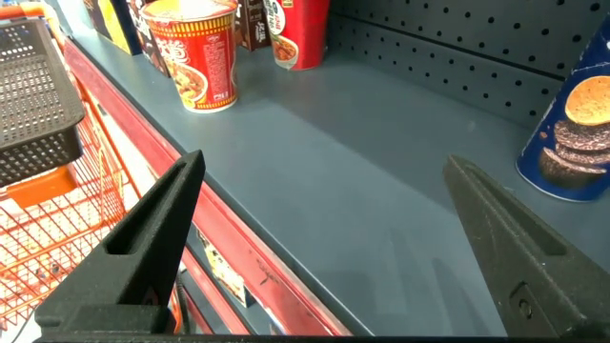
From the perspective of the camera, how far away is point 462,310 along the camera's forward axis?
0.703 ft

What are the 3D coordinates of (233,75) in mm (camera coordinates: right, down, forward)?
(-87, -117, 387)

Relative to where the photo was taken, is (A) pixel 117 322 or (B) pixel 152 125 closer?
(A) pixel 117 322

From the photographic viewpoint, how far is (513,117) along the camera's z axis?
13.59 inches

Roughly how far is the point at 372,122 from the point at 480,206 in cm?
28.4

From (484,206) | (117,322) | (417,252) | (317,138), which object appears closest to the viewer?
(117,322)

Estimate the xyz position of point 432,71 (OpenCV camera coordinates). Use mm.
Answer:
(163, -123, 390)

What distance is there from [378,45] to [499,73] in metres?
0.163

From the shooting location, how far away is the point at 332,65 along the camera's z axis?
0.470 m

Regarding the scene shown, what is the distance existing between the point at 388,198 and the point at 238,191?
141 mm

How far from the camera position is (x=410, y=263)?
0.241 metres

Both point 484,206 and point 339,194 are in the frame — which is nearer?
point 484,206

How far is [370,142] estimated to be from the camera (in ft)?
1.137

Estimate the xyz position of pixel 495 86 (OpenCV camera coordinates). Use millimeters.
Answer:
(214, -93, 344)

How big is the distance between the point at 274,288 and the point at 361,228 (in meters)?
0.087

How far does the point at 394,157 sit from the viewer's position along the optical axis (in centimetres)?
32.8

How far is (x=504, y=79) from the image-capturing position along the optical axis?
0.334 metres

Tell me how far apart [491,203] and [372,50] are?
398 mm

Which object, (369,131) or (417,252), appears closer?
(417,252)

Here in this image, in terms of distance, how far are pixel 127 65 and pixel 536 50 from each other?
0.557 meters

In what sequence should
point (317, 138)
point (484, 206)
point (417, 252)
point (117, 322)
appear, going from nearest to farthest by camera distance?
point (117, 322) < point (484, 206) < point (417, 252) < point (317, 138)

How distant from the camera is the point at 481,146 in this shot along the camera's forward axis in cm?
33.1

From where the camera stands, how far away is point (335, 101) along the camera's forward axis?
0.407 metres
